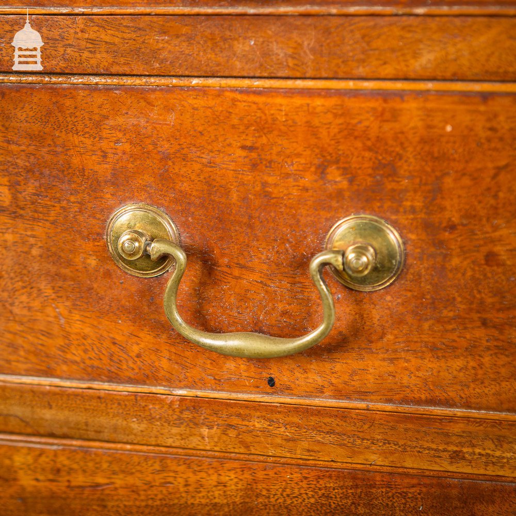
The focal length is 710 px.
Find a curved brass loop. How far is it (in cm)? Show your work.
Pixel: (247, 339)
Edge pixels: (164, 300), (333, 322)
Size in the image = sqrt((333 - 164)**2 + (322 - 300)**2) = 170 px
Physical size ~ 6.7 cm
Distance = focal length * physical size / size in the image = 710 * 6.7 / 170 = 28.0 cm
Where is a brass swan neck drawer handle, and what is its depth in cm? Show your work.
Pixel: (343, 254)
Edge pixels: (114, 260), (393, 278)
Size in the image = sqrt((393 - 114)**2 + (278 - 260)**2) = 280 px
Physical size ~ 11.0 cm
Distance = focal length * physical size / size in the image = 710 * 11.0 / 280 = 27.9 cm
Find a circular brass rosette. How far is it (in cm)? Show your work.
Pixel: (367, 252)
Edge pixels: (345, 219), (387, 284)
Size in the image = sqrt((387 - 345)**2 + (284 - 219)**2) = 77 px
Physical size ~ 3.0 cm
Distance = focal length * physical size / size in the image = 710 * 3.0 / 77 = 27.7 cm
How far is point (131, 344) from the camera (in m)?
0.307
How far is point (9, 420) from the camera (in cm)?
32.7
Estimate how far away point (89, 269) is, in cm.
30.2
